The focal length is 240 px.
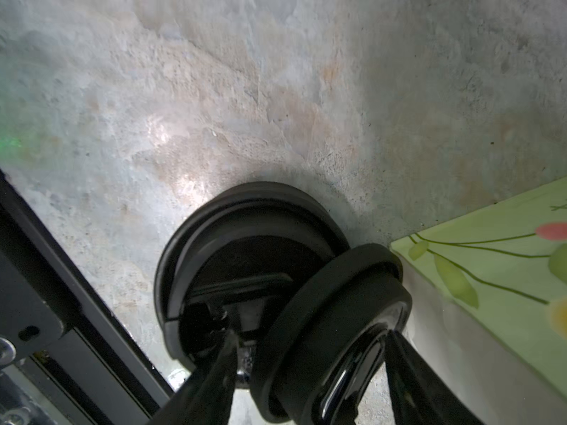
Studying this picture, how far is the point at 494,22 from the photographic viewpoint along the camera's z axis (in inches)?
4.31

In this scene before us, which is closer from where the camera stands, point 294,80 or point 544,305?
point 544,305

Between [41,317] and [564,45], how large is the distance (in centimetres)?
30.0

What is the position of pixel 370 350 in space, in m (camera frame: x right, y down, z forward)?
(0.037, 0.054, 0.097)

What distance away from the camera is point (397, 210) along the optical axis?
13.2 centimetres

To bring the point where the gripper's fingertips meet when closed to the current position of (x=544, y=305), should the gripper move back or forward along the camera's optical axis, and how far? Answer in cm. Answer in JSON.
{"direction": "back", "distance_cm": 2.7}

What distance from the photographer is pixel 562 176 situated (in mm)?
126

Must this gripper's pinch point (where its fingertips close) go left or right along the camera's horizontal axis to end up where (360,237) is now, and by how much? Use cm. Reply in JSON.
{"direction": "right", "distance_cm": 3.5}

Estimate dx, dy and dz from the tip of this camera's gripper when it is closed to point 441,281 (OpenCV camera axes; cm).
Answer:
(5.7, -2.2, 0.1)

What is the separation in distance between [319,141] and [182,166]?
71 millimetres

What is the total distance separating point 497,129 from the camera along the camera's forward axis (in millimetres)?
121

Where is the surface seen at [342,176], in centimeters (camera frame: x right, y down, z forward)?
(3.3, -1.8, 12.8)

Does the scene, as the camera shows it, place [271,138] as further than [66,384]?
No

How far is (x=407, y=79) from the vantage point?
0.381 ft

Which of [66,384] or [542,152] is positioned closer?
[542,152]

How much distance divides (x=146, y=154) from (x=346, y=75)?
0.106 metres

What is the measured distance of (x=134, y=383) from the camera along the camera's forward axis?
158mm

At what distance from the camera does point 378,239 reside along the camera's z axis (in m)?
0.136

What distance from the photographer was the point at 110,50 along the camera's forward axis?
11.5 centimetres

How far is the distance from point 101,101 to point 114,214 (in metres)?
0.051

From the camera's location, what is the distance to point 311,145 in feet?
0.407

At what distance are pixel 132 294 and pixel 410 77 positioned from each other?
18.6 cm

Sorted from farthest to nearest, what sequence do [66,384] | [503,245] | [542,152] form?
[66,384] > [542,152] > [503,245]

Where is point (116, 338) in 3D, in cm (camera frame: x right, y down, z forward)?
(-9.5, 6.7, 14.9)

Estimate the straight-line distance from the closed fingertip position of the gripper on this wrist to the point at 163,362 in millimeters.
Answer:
107

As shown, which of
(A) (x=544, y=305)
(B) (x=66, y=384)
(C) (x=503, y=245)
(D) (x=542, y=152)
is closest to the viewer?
(A) (x=544, y=305)

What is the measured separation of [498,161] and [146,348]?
23.0 centimetres
